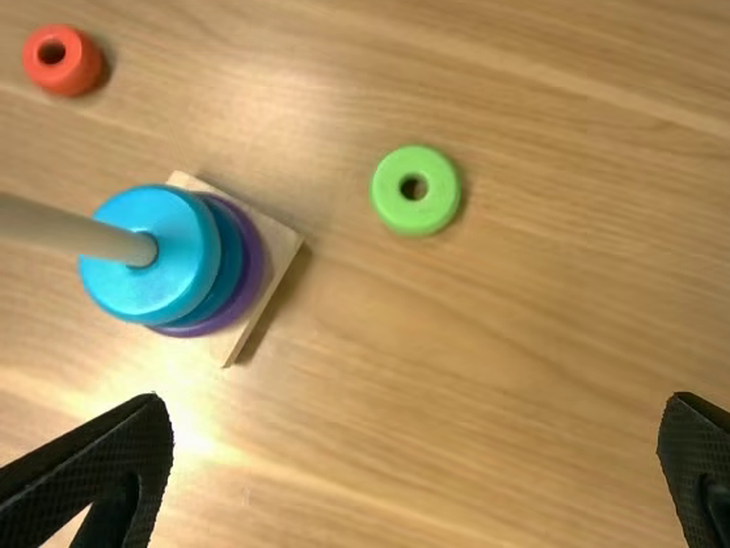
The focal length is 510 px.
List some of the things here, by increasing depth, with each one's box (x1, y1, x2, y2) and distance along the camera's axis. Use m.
wooden ring stacker: [0, 170, 303, 367], 0.216 m
blue ring: [79, 185, 221, 324], 0.219 m
blue ring: [168, 194, 245, 328], 0.245 m
purple ring: [149, 193, 266, 338], 0.264 m
green ring: [370, 146, 461, 236], 0.286 m
red ring: [22, 25, 104, 96], 0.318 m

